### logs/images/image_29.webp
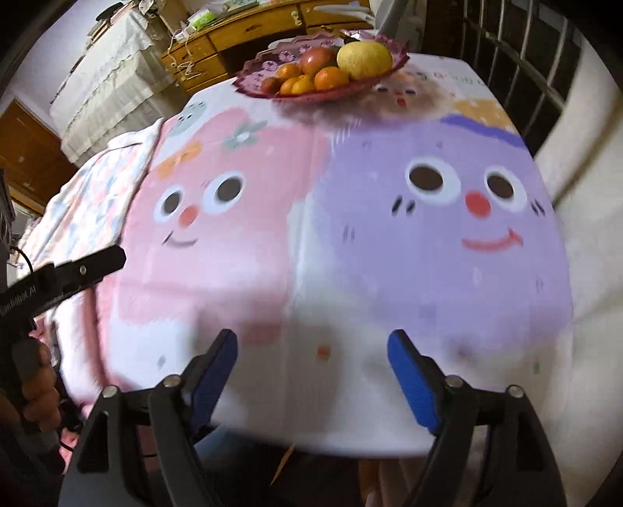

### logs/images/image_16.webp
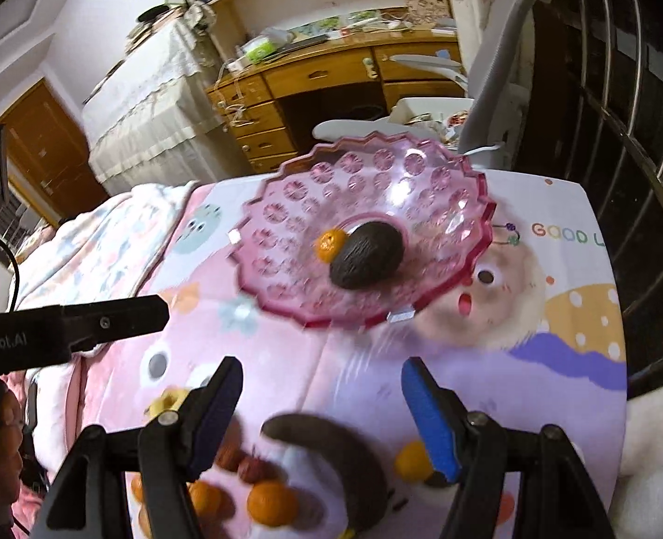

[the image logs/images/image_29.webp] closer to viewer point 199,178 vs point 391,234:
point 391,234
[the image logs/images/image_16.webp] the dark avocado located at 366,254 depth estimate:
25.3 cm
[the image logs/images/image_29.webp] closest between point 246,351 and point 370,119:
point 246,351
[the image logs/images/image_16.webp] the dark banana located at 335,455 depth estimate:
18.0 cm
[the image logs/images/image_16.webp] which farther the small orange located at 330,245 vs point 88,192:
point 88,192
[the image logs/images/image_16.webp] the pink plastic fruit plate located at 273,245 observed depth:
31.7 cm
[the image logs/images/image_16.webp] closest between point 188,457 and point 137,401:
point 188,457
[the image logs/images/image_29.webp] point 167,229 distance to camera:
29.1 cm
